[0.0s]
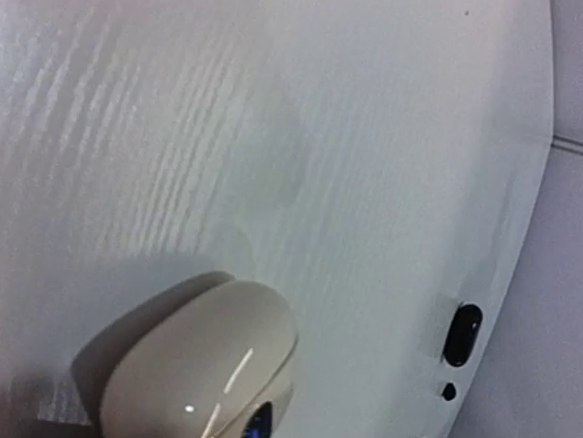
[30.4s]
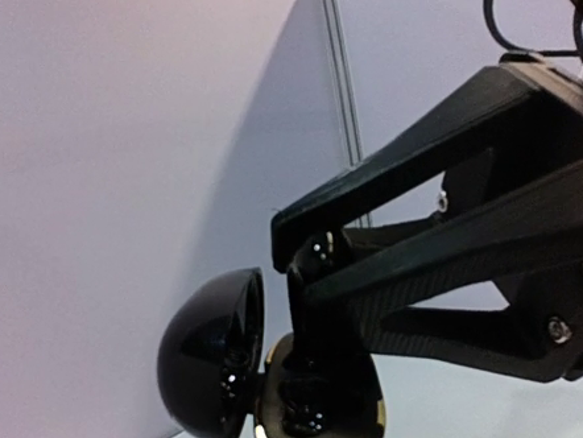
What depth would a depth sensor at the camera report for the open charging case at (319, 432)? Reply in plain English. It's 2.7 in away.
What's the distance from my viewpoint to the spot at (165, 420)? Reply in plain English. I'd say 27.2 in.
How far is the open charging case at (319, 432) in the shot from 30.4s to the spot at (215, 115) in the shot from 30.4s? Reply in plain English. About 30.2 in apart.
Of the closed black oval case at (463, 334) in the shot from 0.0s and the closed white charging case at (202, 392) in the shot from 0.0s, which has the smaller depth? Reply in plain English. It looks like the closed white charging case is nearer.
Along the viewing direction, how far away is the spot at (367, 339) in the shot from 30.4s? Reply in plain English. Depth: 3.5 in.
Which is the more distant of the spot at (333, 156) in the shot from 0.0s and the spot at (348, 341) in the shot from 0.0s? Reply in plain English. The spot at (348, 341) in the shot from 0.0s lies farther out.
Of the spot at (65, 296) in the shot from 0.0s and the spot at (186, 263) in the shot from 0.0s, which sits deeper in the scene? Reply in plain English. The spot at (186, 263) in the shot from 0.0s is more distant.
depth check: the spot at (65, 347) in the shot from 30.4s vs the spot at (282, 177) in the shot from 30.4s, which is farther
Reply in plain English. That's the spot at (282, 177) in the shot from 30.4s.
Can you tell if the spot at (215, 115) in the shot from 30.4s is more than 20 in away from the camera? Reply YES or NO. YES
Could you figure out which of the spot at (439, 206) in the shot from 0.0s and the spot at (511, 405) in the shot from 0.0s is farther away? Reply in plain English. The spot at (511, 405) in the shot from 0.0s.
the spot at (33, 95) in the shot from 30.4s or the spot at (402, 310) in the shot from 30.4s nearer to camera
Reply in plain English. That's the spot at (402, 310) in the shot from 30.4s.
